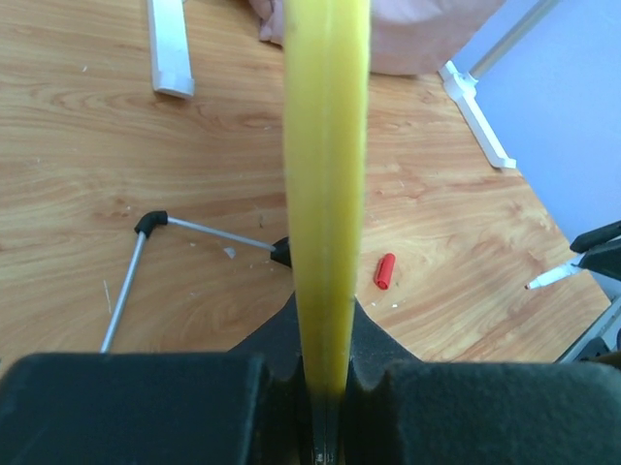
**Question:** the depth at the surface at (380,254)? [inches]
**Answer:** 16.6 inches

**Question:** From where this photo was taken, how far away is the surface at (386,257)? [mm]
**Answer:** 413 millimetres

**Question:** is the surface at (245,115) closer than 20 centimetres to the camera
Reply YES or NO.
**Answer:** NO

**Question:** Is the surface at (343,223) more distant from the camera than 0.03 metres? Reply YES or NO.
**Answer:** YES

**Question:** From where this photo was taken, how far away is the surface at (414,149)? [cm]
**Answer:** 57.4 centimetres

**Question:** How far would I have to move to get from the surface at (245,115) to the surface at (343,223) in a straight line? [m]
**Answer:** 0.391 metres

